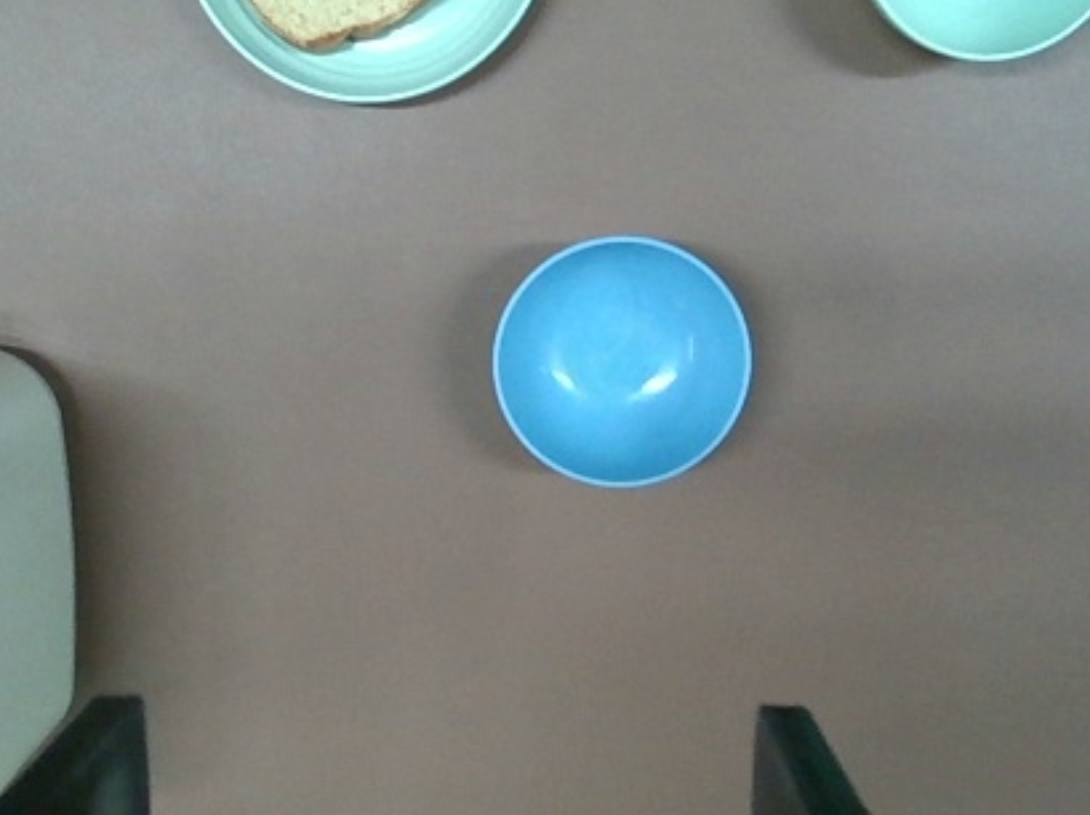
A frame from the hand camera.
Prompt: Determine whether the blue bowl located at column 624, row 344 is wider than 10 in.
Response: No.

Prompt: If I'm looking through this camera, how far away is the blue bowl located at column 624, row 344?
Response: 23.2 in.

